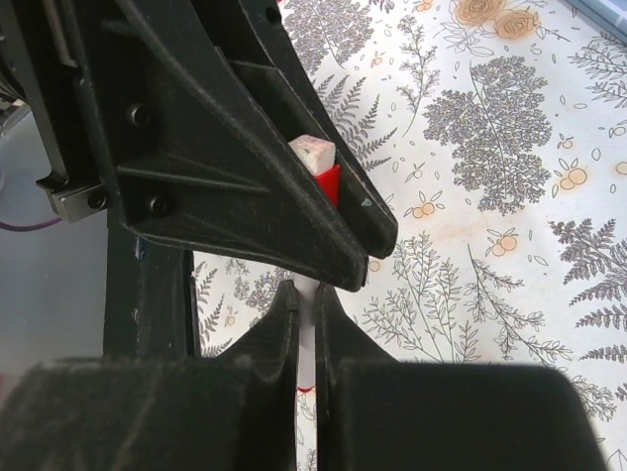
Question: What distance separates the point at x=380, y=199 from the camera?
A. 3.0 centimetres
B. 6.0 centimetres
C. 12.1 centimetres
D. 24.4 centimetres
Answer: C

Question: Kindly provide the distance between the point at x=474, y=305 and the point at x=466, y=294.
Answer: 1.0 centimetres.

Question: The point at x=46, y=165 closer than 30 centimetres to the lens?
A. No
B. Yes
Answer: A

